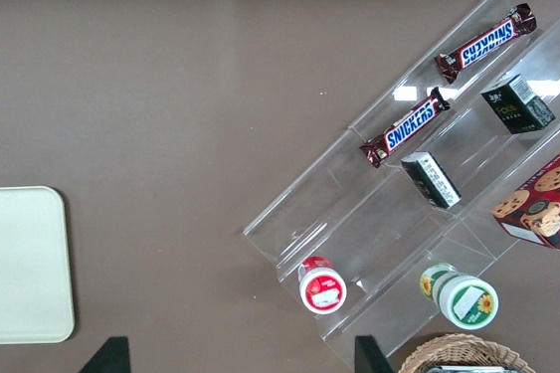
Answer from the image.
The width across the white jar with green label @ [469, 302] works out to 4.5 centimetres.
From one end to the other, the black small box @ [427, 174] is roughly 7.7 centimetres.
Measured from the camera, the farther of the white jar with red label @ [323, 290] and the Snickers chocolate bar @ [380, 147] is the Snickers chocolate bar.
